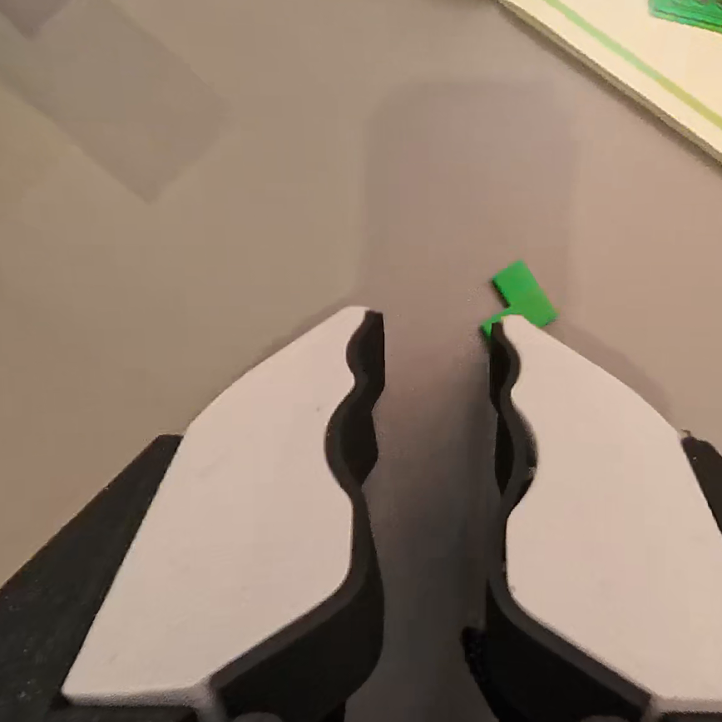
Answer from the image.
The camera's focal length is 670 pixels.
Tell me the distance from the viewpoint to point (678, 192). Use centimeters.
15 cm

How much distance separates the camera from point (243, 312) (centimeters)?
16 cm

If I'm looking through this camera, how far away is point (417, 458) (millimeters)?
152 mm

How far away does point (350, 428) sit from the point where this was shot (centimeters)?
10 cm

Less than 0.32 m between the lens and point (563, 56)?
Yep

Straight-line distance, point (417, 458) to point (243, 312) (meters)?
0.05 m

